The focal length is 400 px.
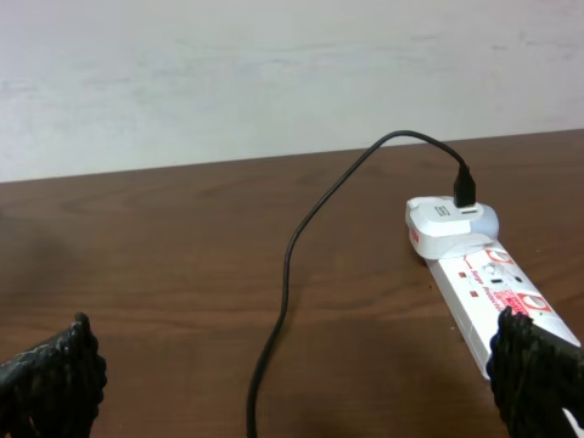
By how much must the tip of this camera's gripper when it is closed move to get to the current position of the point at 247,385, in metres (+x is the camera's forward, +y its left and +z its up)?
(0.187, 0.031, -0.084)

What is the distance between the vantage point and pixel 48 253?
45.7 centimetres

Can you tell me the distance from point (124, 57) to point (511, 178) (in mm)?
536

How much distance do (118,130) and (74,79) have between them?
89mm

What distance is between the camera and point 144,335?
1.096 ft

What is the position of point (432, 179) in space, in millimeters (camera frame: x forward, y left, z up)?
(505, -180, 51)

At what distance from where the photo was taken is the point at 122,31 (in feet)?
1.723

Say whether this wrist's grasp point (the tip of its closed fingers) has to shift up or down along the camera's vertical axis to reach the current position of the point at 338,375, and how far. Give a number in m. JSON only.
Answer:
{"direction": "down", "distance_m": 0.077}

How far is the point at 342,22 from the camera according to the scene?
1.722 feet

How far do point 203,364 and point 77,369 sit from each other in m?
0.230

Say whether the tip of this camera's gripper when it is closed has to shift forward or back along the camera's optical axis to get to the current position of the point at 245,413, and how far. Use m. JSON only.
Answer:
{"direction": "forward", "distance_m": 0.169}

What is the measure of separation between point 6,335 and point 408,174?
1.562 ft

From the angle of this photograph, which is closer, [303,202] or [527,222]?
[527,222]

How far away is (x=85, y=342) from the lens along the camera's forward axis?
0.297 ft

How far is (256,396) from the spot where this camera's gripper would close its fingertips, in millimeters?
202

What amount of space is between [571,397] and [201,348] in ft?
0.932

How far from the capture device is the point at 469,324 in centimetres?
28.7

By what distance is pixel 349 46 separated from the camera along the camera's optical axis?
0.541 meters

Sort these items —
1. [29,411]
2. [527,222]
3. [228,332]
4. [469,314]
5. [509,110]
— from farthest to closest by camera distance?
[509,110] > [527,222] > [228,332] > [469,314] > [29,411]

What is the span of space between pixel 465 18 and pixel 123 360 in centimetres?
56.9

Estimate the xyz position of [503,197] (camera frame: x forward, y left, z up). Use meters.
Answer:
(0.452, -0.243, 0.025)

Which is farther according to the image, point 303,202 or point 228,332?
point 303,202

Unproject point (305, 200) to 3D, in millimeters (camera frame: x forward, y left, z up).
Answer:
(498, -18, 24)

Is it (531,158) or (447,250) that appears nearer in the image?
(447,250)

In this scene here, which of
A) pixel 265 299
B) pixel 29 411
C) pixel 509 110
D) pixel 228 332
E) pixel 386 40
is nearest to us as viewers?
pixel 29 411

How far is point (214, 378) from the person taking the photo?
11.42 inches

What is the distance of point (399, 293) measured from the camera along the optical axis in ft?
1.127
